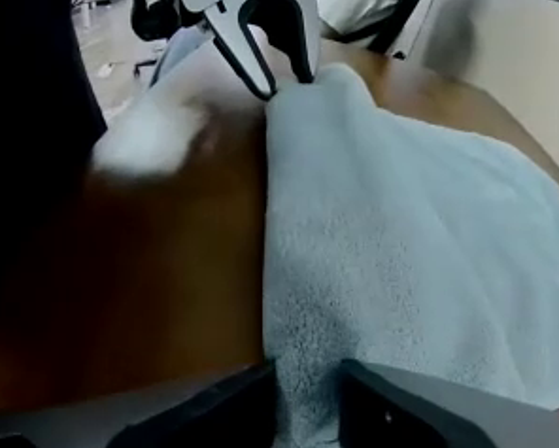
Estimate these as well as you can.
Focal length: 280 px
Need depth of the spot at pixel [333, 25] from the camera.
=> approximately 66.3 cm
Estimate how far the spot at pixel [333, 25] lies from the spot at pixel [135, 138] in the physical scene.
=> approximately 69.5 cm
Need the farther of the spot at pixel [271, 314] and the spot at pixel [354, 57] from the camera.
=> the spot at pixel [354, 57]
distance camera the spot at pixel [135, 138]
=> approximately 20.9 cm
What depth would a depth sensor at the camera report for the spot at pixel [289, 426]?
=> approximately 9.8 cm
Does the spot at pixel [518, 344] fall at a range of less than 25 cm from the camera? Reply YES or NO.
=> YES
